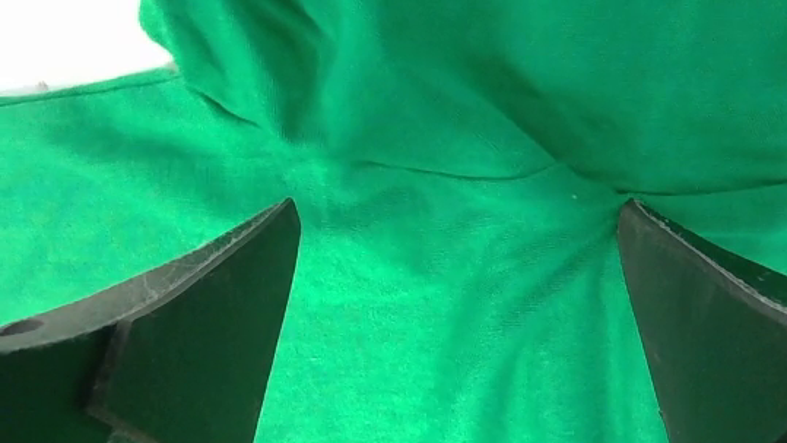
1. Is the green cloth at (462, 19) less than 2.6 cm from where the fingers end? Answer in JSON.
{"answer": false}
